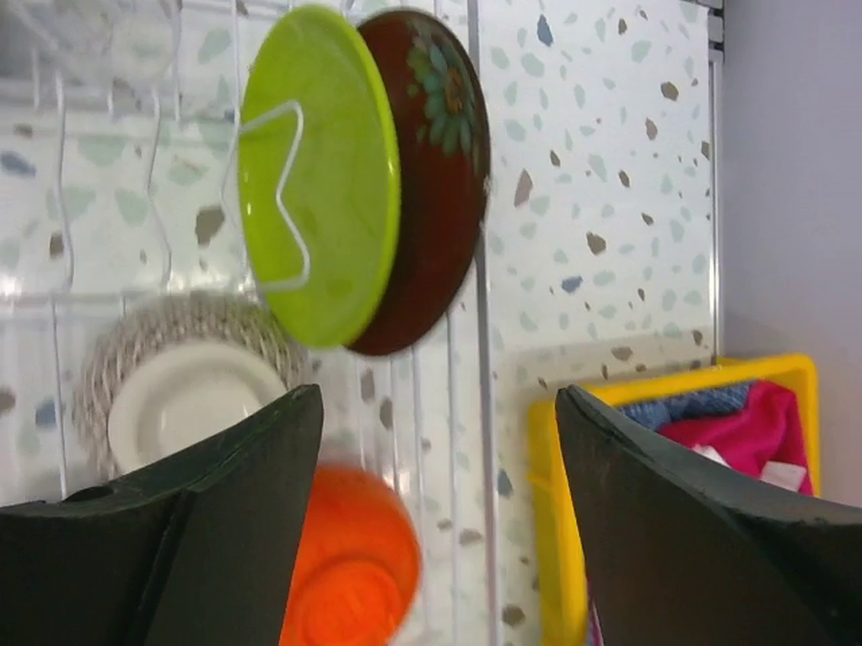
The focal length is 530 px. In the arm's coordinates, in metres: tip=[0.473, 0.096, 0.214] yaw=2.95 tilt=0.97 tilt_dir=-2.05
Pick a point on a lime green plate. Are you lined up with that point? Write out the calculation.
Lime green plate: pixel (323, 176)
Going straight down, the gripper lands at: (322, 372)
Gap right in the image ~ -0.019 m
Gap up in the image ~ 0.085 m
Image right, in the arm's axes = (cos(yaw), sin(yaw)) = (cos(2.95), sin(2.95)) = (-0.982, 0.190)
Image up, in the arm's axes = (-sin(yaw), cos(yaw)) = (-0.190, -0.982)
Move = gap right * image right + gap up * image up = -0.019 * (-0.982, 0.190) + 0.085 * (-0.190, -0.982) = (0.003, -0.087) m
Target = tip + move = (0.473, 0.096) + (0.003, -0.087) = (0.476, 0.009) m
Distance to move = sqrt(0.003**2 + (-0.087)**2) = 0.087 m
Lined up (within 0.02 m)? 0.087 >= 0.02, so no
